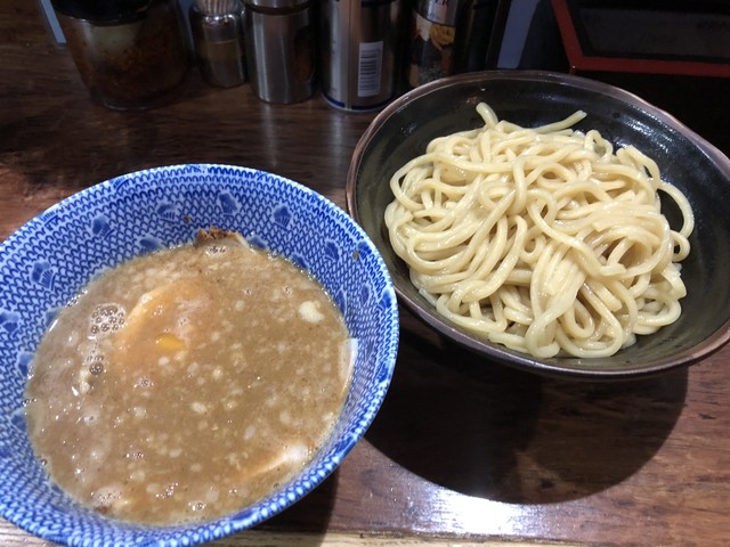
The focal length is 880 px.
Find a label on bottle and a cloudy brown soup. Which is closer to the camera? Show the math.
Label on bottle: pixel (370, 68), depth ≈ 58.2 cm
Cloudy brown soup: pixel (188, 383), depth ≈ 37.5 cm
Compare the depths: 37.5 < 58.2
Closer: cloudy brown soup
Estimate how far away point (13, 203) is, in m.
0.516
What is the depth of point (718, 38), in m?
0.560
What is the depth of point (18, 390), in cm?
36.6
